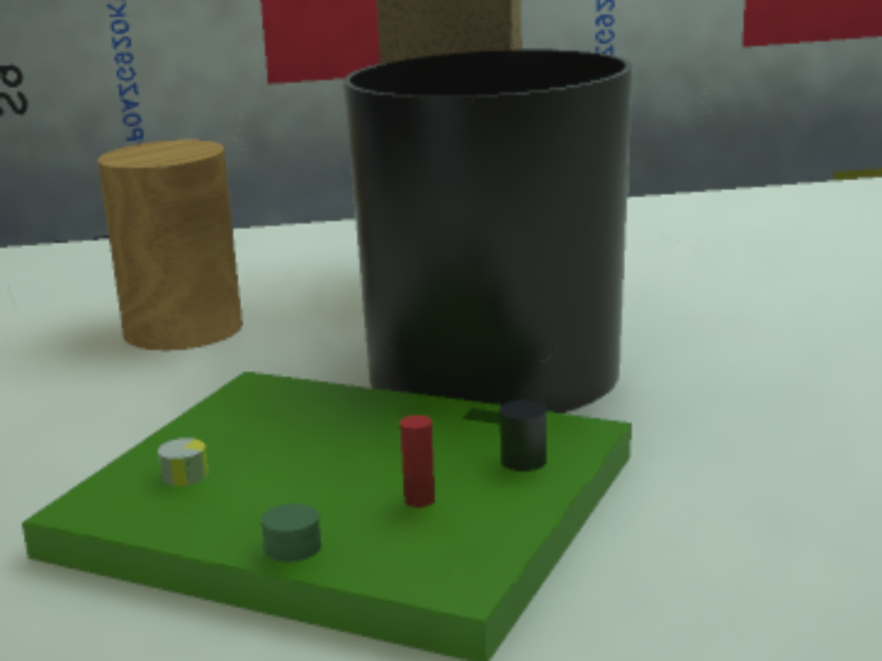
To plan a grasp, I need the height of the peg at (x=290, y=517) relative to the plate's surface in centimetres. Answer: 1.0
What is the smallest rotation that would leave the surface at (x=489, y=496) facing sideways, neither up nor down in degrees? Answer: 90
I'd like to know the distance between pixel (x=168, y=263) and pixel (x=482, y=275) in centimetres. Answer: 16.0
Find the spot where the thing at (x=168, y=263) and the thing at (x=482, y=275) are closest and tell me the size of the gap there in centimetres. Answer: 7.5
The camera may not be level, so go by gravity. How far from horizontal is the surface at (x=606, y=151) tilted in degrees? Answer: 89
